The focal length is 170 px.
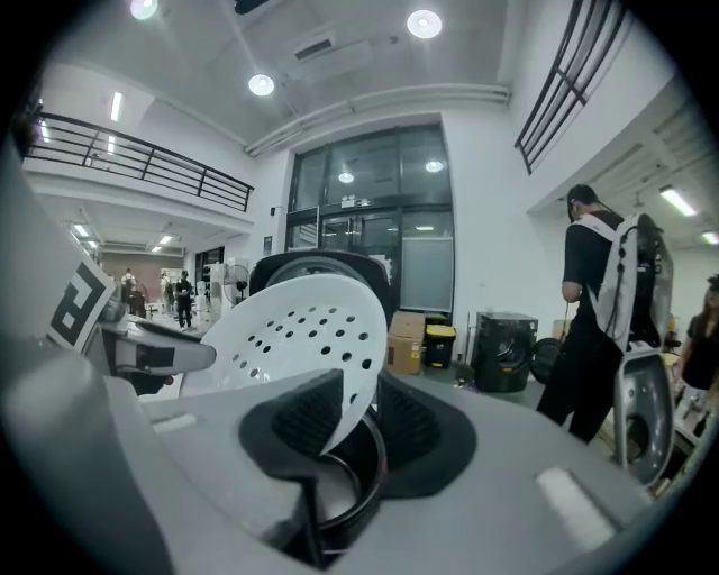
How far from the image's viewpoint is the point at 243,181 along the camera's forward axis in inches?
134.41

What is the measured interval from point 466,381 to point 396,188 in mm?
3278

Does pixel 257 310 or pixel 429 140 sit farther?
pixel 429 140

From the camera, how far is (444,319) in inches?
105.32

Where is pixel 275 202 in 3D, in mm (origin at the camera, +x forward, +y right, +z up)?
(3422, -1980, 1974)

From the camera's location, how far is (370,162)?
304.0cm

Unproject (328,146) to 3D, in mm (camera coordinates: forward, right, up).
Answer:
(3304, -789, 3374)

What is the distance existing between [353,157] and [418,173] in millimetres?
1492

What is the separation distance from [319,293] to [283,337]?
0.248 feet

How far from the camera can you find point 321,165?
3.426 m

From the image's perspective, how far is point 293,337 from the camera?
7.97 inches

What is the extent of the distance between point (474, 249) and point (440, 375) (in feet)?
5.976

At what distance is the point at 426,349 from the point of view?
2.188m

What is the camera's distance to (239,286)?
277.8 cm

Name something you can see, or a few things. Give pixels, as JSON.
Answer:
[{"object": "inner pot", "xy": [347, 485]}]

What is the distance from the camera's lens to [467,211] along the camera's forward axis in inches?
86.47

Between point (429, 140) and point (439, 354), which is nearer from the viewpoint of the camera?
point (439, 354)

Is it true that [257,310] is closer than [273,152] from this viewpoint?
Yes
